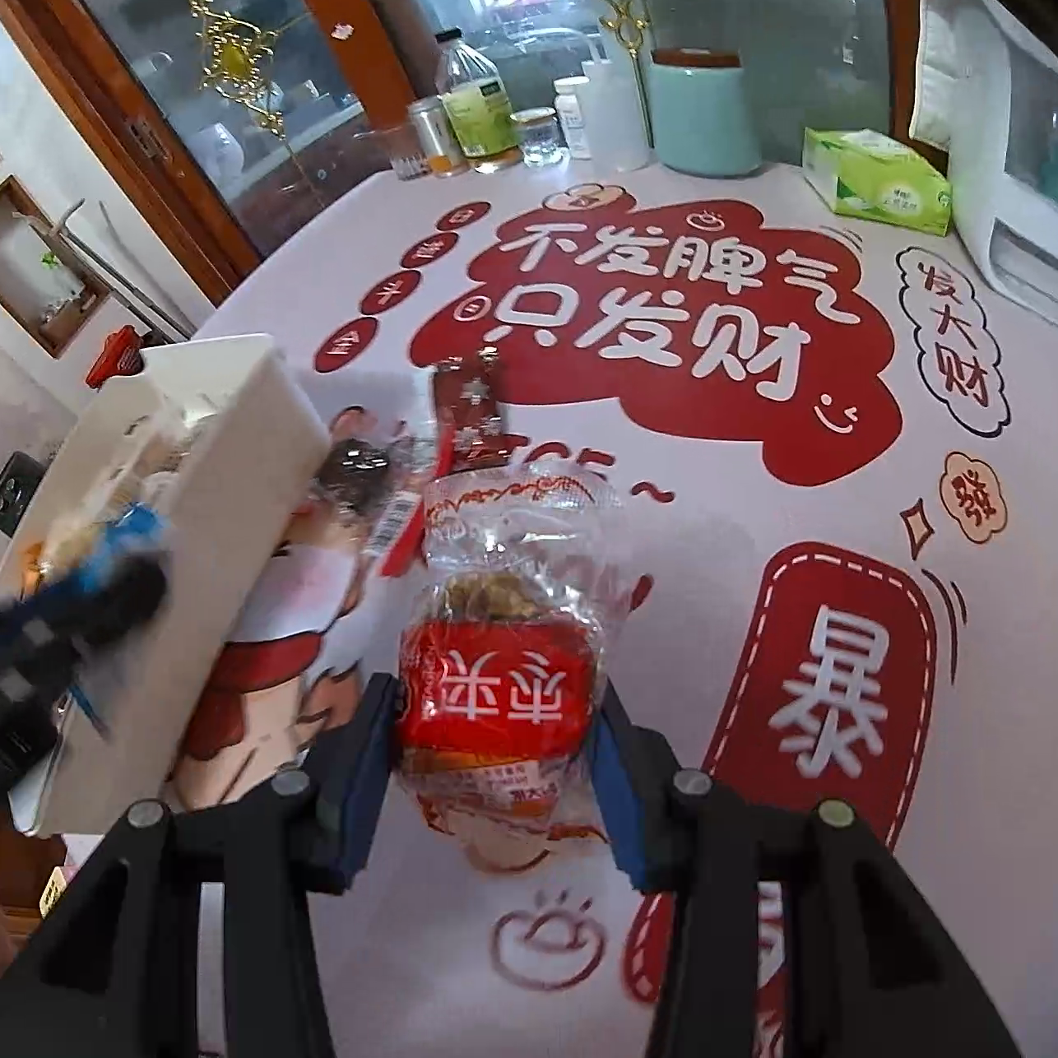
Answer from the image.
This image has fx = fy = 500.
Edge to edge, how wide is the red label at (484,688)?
2.7 cm
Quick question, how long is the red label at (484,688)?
3.8 cm
